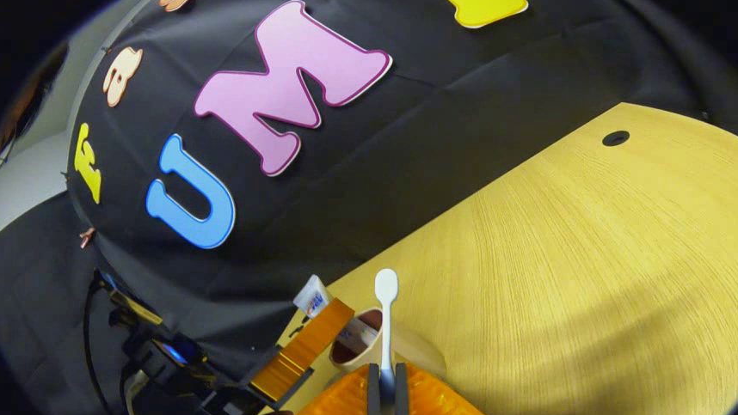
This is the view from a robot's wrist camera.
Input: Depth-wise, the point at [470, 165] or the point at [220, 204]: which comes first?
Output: the point at [470, 165]
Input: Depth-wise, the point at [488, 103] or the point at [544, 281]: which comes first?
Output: the point at [544, 281]
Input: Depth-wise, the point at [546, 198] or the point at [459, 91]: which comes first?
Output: the point at [546, 198]
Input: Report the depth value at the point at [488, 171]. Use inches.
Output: roughly 20.2 in
